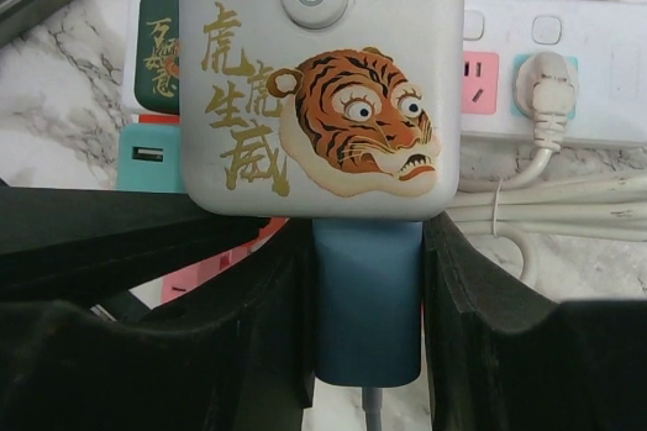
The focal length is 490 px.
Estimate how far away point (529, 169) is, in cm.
24.1
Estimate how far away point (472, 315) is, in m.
0.07
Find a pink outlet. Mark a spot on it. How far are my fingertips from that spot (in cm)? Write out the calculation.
Where the fingertips would meet: pixel (373, 220), depth ≈ 14.9 cm
Pink outlet: pixel (482, 66), depth ≈ 25.9 cm
Ahead = object depth - fingertip depth = 25.9 - 14.9 = 11.0 cm
Right of the fingertips ≈ 5.3 cm
Down from the fingertips ≈ -6.8 cm
Distance = √(ahead² + right² + down²) = √(11.0² + 5.3² + (-6.8)²) = 14.0 cm
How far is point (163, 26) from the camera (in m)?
0.21
